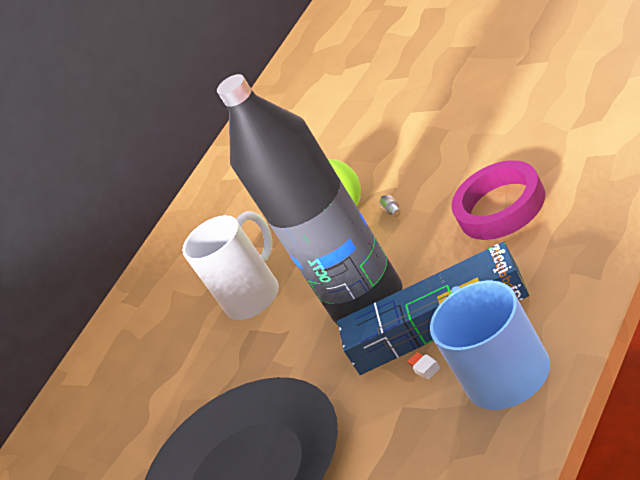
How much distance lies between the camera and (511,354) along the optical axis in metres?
1.293

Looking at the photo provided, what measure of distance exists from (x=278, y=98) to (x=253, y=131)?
0.602 m

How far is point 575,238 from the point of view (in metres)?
1.461

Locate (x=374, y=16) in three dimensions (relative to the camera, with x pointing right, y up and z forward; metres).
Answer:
(0.079, 0.323, 2.021)

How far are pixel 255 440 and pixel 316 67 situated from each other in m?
0.703

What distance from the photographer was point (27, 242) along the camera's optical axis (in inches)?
72.86

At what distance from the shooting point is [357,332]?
1.449 metres

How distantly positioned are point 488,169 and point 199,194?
0.467m

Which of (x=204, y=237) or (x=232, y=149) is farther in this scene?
(x=204, y=237)

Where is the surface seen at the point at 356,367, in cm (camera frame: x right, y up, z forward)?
(3.8, -13.2, 145.3)

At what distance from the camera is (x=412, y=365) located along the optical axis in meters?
1.421

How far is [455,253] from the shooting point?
153.6cm

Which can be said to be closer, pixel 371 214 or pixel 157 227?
pixel 371 214

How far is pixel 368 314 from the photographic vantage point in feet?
4.799

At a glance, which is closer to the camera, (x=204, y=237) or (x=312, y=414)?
(x=312, y=414)

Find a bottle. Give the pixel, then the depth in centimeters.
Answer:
(305,202), 141.7 centimeters

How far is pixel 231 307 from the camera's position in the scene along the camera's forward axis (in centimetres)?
161.9

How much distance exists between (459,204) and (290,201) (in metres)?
0.234
